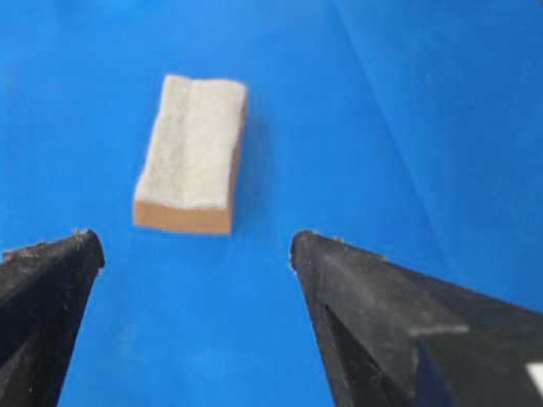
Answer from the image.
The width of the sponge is 5.5 cm.
